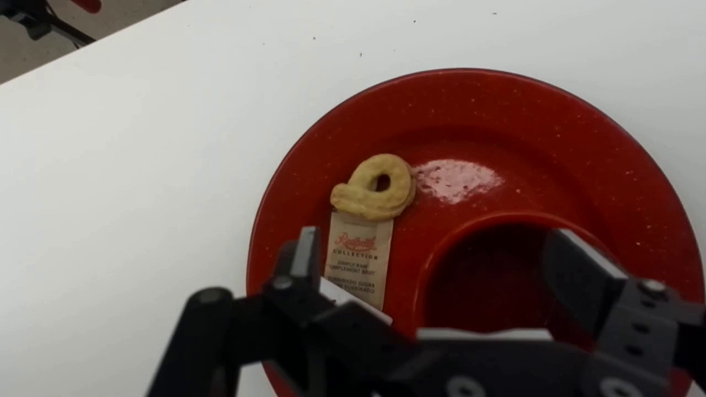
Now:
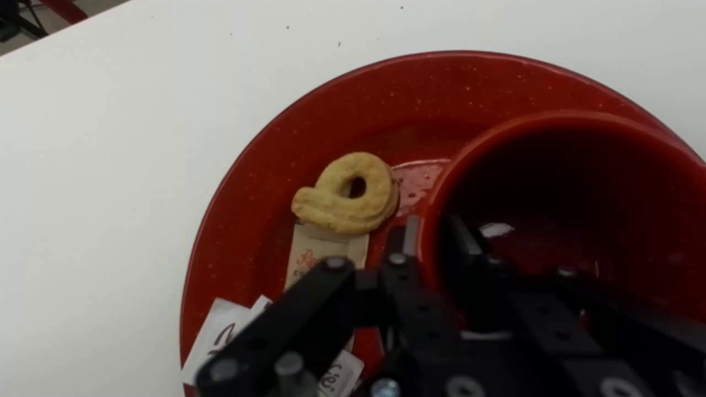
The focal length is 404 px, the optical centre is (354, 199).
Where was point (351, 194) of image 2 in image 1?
[377, 187]
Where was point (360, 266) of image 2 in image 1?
[386, 246]
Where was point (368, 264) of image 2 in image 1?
[392, 243]
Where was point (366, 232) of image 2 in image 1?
[391, 218]
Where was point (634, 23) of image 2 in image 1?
[610, 39]
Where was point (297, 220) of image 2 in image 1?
[333, 209]
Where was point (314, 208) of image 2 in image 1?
[349, 201]
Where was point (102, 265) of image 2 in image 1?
[168, 247]
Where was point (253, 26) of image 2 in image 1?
[283, 36]
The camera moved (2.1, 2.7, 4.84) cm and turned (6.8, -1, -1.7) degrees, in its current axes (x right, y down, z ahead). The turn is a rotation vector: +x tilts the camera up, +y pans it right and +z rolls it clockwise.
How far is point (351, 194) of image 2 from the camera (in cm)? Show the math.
Match in image 1: (377, 187)
Lens distortion: small
Corrected for the turn = (377, 187) rotated by (-6.8, 1, 1.7) degrees = (384, 236)
Parallax in y = 236 - 194 = 42 px
Pixels from centre = 236 - 199 = 37 px
Depth = (focal length · move down - pixels from centre · move ahead) / parallax = (404 · 2.7 - 37 · 4.84) / 42 = (1090.8 - 179.08) / 42 = 911.72 / 42 = 21.7 cm
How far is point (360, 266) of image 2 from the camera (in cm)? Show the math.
Match in image 1: (386, 246)
Lens distortion: small
Corrected for the turn = (386, 246) rotated by (-6.8, 1, 1.7) degrees = (392, 297)
Parallax in x = 392 - 360 = 32 px
Pixels from centre = 392 - 354 = 38 px
Depth = (focal length · move right - pixels from centre · move ahead) / parallax = (404 · 2.1 - 38 · 4.84) / 32 = (848.4 - 183.92) / 32 = 664.48 / 32 = 20.8 cm
